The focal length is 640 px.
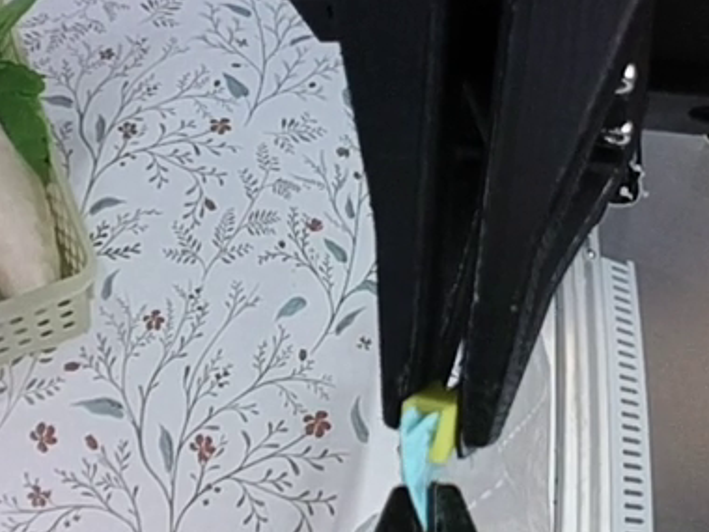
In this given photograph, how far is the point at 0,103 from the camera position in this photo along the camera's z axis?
0.340m

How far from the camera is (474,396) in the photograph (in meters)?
0.095

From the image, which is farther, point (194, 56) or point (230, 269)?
point (194, 56)

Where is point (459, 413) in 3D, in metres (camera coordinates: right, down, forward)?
(0.016, 0.023, 0.096)

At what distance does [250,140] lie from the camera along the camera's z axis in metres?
0.502

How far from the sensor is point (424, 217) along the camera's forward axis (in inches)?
3.69

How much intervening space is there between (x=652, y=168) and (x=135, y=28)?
557 millimetres

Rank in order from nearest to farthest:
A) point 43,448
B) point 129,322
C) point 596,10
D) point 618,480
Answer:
1. point 596,10
2. point 43,448
3. point 129,322
4. point 618,480

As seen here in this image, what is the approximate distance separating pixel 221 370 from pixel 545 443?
231 millimetres

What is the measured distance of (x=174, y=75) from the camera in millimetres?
516

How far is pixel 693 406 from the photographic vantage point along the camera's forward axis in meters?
0.486

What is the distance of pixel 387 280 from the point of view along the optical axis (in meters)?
0.098

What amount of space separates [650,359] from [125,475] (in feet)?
1.364

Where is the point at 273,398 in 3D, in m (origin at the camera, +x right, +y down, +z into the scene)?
(-0.052, 0.084, 0.398)

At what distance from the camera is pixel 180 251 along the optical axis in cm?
43.3

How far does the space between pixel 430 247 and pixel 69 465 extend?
324mm

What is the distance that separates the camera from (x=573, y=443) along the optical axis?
439 millimetres

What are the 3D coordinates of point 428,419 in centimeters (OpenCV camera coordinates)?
(1.1, 2.3, 9.5)

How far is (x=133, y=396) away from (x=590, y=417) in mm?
325

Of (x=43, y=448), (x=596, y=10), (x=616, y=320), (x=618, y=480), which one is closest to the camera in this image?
(x=596, y=10)

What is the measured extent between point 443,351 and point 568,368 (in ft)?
1.331

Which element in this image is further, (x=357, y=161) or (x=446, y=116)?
(x=357, y=161)

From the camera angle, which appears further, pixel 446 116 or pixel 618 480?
pixel 618 480
